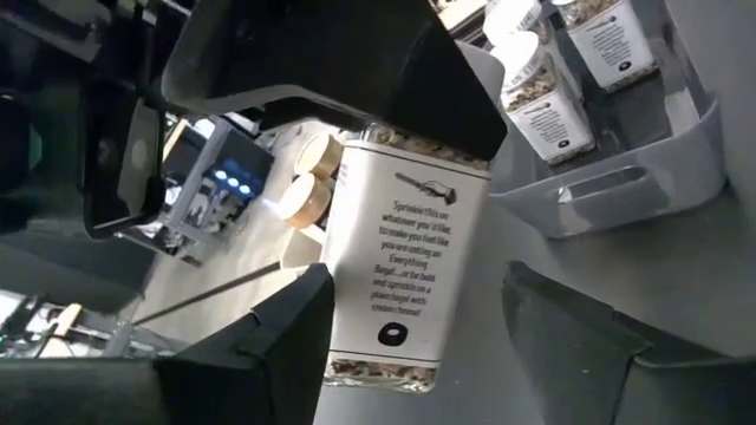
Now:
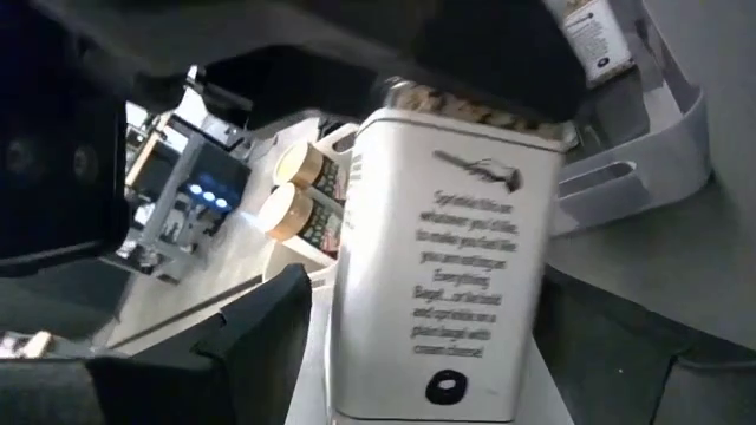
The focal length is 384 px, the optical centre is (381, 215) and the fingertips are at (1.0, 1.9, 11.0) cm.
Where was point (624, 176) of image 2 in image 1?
[640, 179]
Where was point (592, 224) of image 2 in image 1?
[606, 226]
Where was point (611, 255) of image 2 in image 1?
[623, 257]
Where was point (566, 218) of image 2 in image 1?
[578, 220]
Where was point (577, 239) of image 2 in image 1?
[589, 240]
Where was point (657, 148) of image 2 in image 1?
[675, 152]
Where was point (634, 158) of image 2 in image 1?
[652, 162]
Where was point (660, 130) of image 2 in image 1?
[677, 135]
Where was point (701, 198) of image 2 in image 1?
[715, 205]
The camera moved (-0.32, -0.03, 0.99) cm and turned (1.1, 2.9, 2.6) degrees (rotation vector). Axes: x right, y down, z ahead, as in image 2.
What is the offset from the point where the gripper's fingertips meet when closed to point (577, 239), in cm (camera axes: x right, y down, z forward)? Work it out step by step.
Same point in image 1: (589, 240)
Lens distortion: small
With the camera's turn undone = (589, 240) rotated by (-1.1, -2.9, -2.6) degrees = (566, 238)
Parallax in x = 566 - 577 = -11 px
Pixels from centre = 566 - 381 = 185 px
Depth = (focal length × move right - pixels from centre × move ahead) / parallax = (384 × (-0.32) - 185 × 0.99) / (-11) = (-122.88 - 183.15) / (-11) = -306.03 / (-11) = 27.8 cm
Right of the camera = (x - centre x) × depth / focal length = (577 - 381) × 27.8 / 384 = 14.2 cm
Down from the camera = (y - centre y) × depth / focal length = (239 - 215) × 27.8 / 384 = 1.7 cm
From the fingertips = (right, down, depth) - fingertips = (14.2, 1.7, 27.8) - (1.0, 1.9, 11.0) = (13.2, -0.2, 16.8) cm
Would the fingertips close on that exact spot? no
